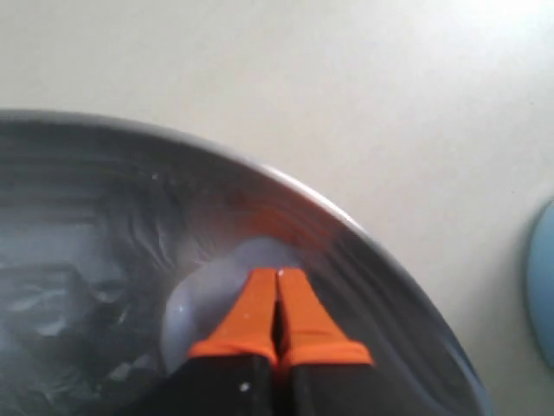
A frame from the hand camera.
please estimate depth for the spot at <37, 215>
Answer in a sentence.
The camera's distance to the spot at <37, 215> comes out to 0.113 metres.
Between the spot at <513, 334> and the spot at <30, 137>, what's the distance? Answer in a sentence.
In the real scene, the spot at <513, 334> and the spot at <30, 137> are separated by 0.168 metres, point to point.
I need the actual distance from the spot at <113, 88> to the spot at <476, 239>, not the on-screen one. Answer in a sentence.
distance from the spot at <113, 88> to the spot at <476, 239> is roughly 0.133 metres
The spot at <37, 215> is how far from the spot at <442, 172>? Answer in a sentence.
The distance of the spot at <442, 172> from the spot at <37, 215> is about 0.131 metres.
i need the depth for the spot at <442, 172>
Answer in a sentence.
The scene depth at the spot at <442, 172> is 0.155 metres.
Camera-to-spot at <340, 299> range? Answer in a sentence.
The range from the camera to the spot at <340, 299> is 0.134 metres.
What distance is the spot at <30, 137> from the camera at? Answer in a sentence.
From the viewpoint of this photo, the spot at <30, 137> is 0.107 metres away.
